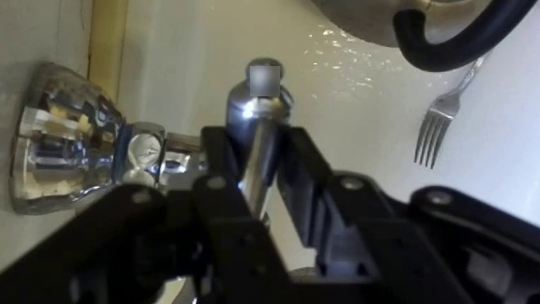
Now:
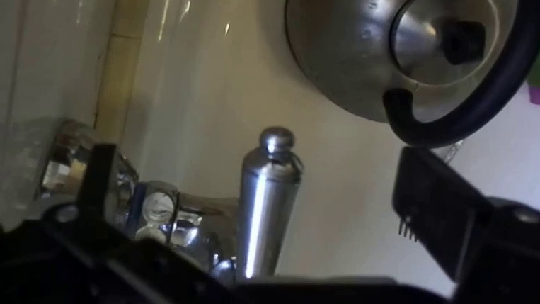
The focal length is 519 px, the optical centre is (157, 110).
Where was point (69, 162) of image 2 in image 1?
[48, 107]
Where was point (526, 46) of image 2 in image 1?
out of view
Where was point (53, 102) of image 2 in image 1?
[23, 45]
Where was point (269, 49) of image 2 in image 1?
out of view
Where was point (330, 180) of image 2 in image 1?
[343, 111]
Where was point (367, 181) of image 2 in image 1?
[382, 110]
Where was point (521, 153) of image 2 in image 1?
out of view
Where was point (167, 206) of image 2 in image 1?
[154, 147]
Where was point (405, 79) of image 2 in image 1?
out of view
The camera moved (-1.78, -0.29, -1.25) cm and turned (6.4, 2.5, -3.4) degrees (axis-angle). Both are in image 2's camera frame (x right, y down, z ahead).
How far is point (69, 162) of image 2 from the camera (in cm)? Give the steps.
In image 1: (48, 107)
Lens distortion: small
Without the rotation = (48, 107) rotated by (-6.4, -2.5, 3.4) degrees = (22, 158)
Parallax in x = 22 - 69 = -47 px
Pixels from centre = 22 - 157 = -135 px
Depth = (focal length * move right - pixels from centre * move ahead) / parallax = (519 * (-1.78) - (-135) * (-1.25)) / (-47) = (-923.82 - 168.75) / (-47) = -1092.57 / (-47) = 23.2 cm
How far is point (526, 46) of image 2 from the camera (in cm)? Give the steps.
In image 1: out of view, so can't triangulate
Estimated depth: about 28.4 cm
